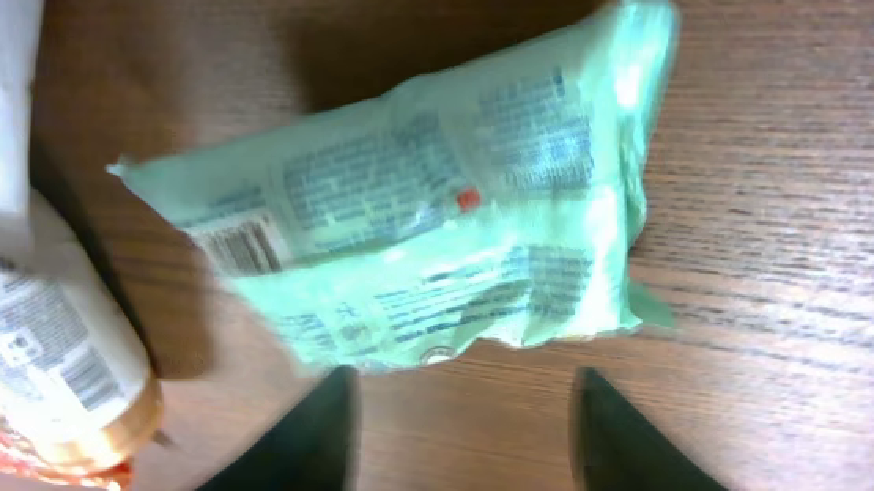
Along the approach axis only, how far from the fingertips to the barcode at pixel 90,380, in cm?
6.4
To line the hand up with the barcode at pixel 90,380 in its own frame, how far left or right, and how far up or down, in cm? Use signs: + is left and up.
13.1, -5.9
